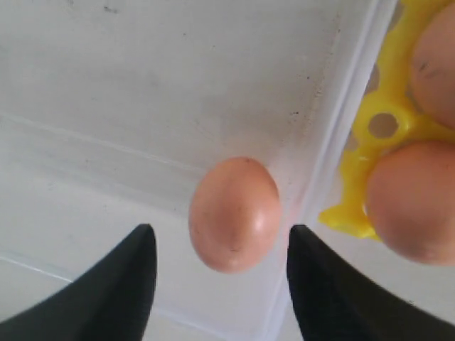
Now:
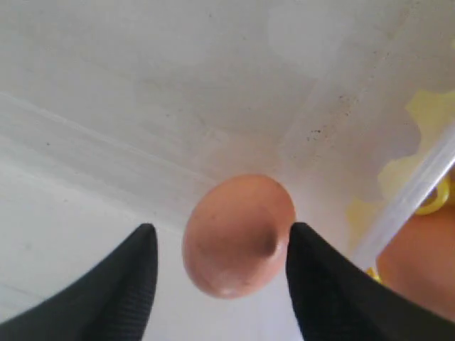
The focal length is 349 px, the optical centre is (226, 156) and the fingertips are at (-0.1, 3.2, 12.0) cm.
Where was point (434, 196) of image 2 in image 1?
[395, 125]
